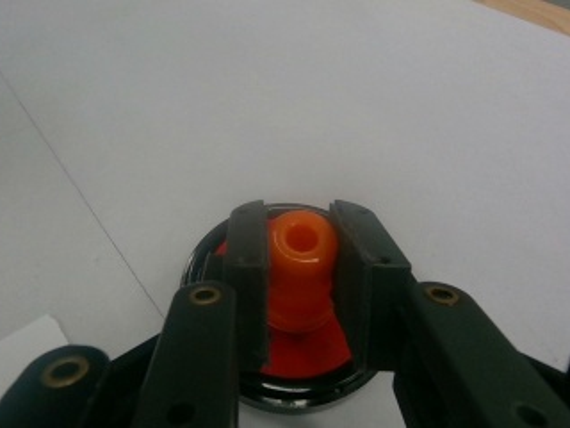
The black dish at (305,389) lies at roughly 0.10 m from the camera.
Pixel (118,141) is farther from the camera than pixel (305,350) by 0.08 m.
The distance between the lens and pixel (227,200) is 0.16 m.
